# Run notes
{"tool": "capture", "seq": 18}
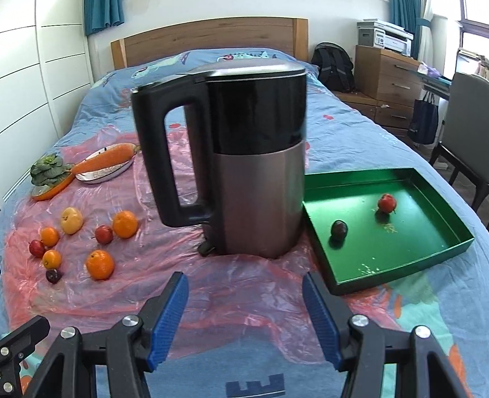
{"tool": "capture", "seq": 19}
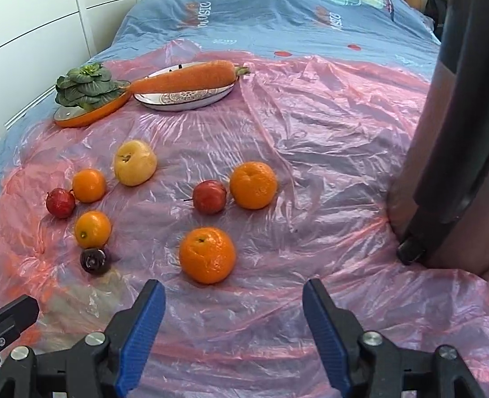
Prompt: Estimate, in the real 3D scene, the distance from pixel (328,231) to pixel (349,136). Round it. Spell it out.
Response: Fourteen centimetres.

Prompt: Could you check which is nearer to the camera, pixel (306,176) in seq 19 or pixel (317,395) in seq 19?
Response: Pixel (317,395) in seq 19.

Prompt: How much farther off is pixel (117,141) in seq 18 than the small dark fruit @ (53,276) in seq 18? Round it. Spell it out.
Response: Thirty-eight centimetres.

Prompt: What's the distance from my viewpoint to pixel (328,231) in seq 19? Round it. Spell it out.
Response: Twenty-three centimetres.

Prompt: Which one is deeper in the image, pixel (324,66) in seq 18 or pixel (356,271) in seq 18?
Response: Pixel (324,66) in seq 18.

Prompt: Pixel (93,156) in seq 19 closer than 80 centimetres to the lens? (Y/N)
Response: Y.

